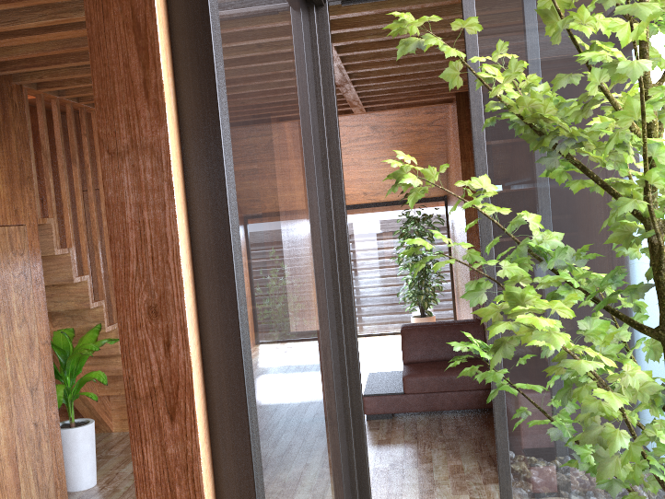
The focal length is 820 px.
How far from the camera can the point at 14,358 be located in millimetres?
3915

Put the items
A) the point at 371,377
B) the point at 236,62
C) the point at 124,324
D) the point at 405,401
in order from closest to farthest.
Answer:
the point at 124,324, the point at 236,62, the point at 405,401, the point at 371,377

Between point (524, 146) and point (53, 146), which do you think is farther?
point (53, 146)

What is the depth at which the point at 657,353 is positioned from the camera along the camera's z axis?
2246 mm

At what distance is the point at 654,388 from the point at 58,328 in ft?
13.5

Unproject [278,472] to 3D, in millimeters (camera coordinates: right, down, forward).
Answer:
(-115, 476, 1726)

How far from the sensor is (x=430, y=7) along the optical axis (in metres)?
3.67

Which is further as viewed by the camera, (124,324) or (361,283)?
(361,283)

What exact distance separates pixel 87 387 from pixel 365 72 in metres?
2.84

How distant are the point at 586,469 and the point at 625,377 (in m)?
0.51

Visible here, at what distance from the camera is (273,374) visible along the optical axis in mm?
1760

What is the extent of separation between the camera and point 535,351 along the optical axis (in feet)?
10.3

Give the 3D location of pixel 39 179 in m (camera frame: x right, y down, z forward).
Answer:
(-2.25, -0.53, 6.19)

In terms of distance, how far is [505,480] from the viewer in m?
3.17

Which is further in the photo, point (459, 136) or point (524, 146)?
point (459, 136)

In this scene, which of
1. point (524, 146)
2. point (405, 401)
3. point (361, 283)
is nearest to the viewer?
point (524, 146)

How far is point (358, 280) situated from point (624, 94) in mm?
7001

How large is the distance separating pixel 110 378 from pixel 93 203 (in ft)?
4.40

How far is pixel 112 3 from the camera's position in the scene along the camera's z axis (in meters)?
1.09

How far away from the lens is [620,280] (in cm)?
224

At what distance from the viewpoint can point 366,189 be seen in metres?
9.23

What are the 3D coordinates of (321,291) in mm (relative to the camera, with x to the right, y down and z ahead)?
(-37, 143, 2781)

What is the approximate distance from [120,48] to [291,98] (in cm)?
136
